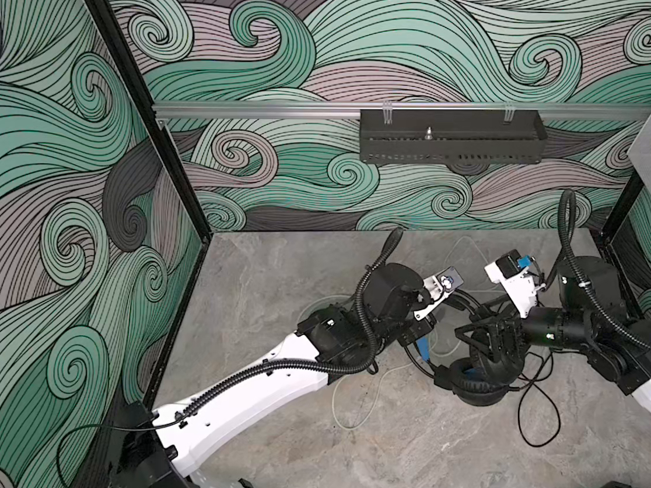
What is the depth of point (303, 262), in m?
1.19
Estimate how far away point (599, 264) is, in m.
0.53
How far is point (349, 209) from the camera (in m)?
1.23
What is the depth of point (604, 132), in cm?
105.1
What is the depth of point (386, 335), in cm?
56.5
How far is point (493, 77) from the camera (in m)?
0.95
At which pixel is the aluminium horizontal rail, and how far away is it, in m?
(571, 108), 0.981 m
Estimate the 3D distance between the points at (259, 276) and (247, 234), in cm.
17.2
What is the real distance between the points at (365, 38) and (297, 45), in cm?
14.5
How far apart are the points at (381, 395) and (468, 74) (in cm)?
73.2
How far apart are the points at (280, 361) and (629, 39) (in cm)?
94.1
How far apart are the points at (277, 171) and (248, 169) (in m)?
0.07
